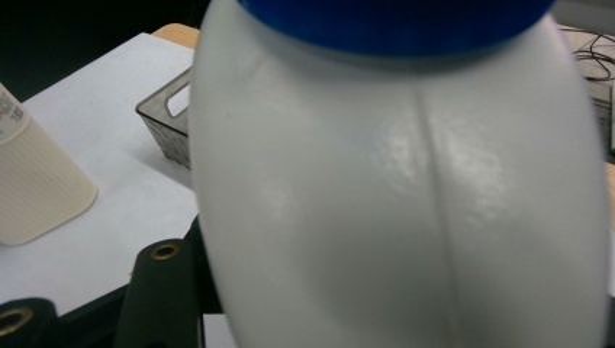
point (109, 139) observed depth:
41.2 centimetres
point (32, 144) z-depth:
27.7 centimetres
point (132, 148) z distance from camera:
40.2 centimetres
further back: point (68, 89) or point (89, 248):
point (68, 89)
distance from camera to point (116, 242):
32.2 centimetres
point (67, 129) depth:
42.6 centimetres
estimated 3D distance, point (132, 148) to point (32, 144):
12.7 centimetres
